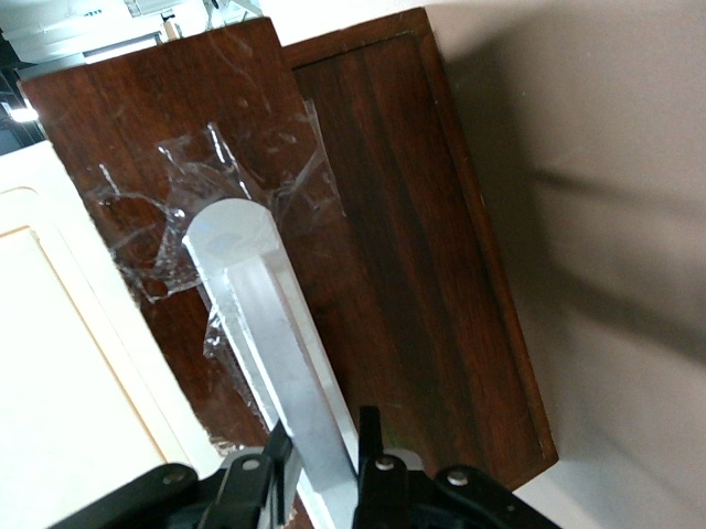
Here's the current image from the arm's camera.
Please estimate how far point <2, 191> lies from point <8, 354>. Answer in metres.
0.096 m.

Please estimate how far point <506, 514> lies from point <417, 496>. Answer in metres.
0.023 m.

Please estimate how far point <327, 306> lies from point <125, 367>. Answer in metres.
0.170 m.

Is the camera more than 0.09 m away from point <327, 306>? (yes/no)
Yes.

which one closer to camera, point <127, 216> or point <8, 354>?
Point <127, 216>.

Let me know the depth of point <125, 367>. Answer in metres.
0.269 m.

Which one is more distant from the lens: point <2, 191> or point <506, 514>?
Point <2, 191>.

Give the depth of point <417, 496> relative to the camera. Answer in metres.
0.108 m.

